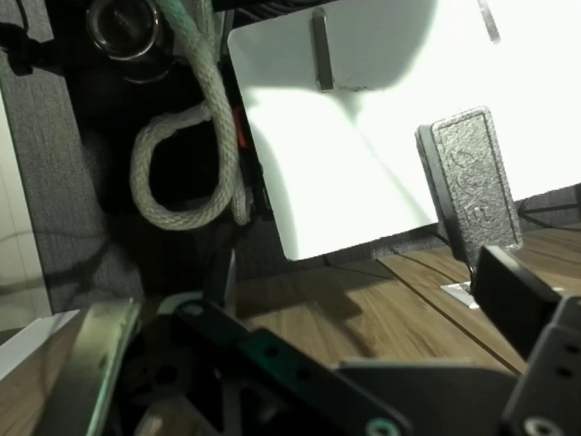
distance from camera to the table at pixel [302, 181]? approx. 376 mm
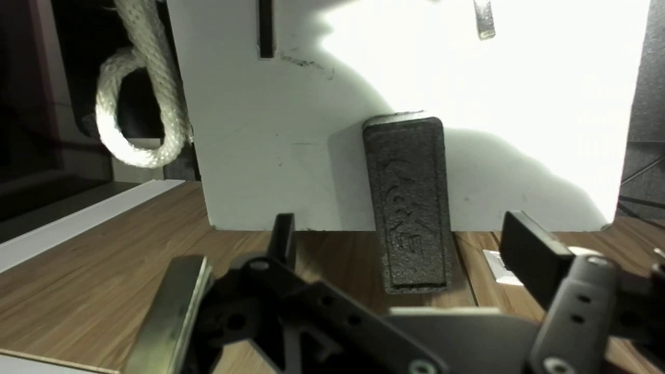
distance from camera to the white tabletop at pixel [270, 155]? approx. 291 mm
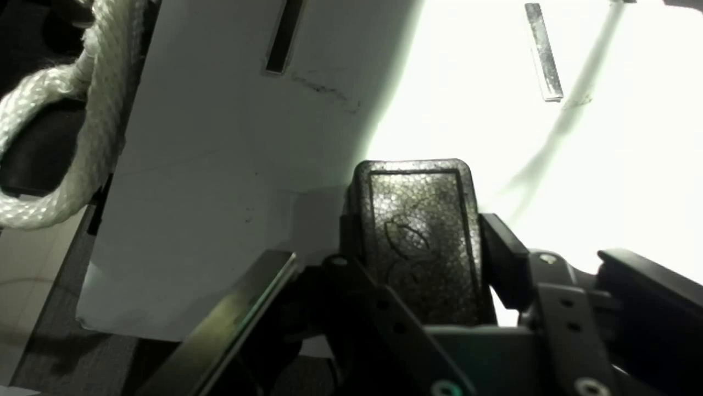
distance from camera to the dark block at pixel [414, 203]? approx. 159 mm
